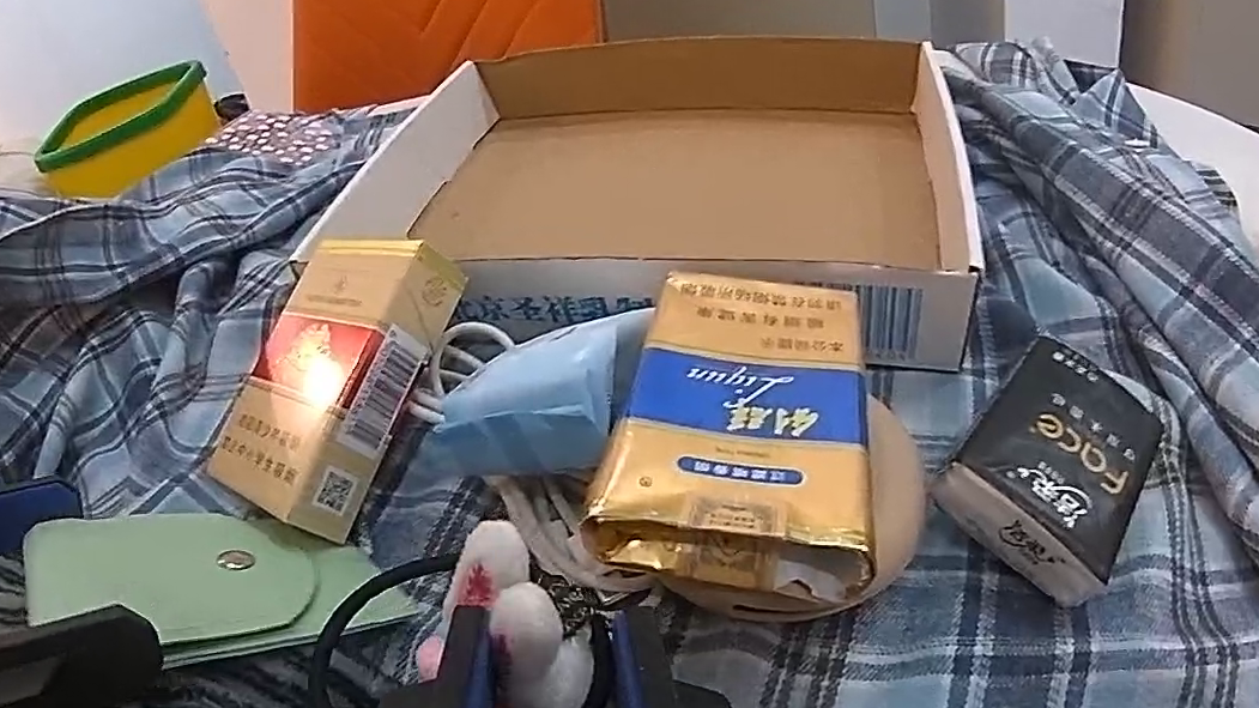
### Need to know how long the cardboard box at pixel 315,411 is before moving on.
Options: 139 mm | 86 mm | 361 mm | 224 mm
86 mm

